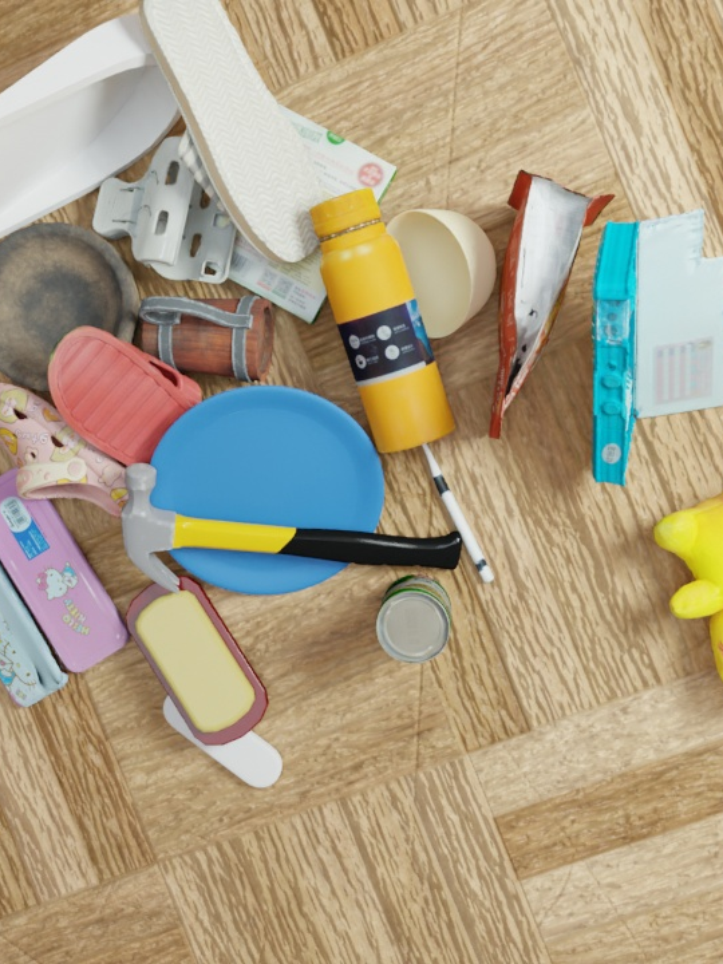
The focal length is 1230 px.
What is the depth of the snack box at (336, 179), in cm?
118.0
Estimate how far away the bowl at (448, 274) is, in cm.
113.3
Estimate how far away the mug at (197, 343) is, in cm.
115.7
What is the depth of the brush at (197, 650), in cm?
120.0
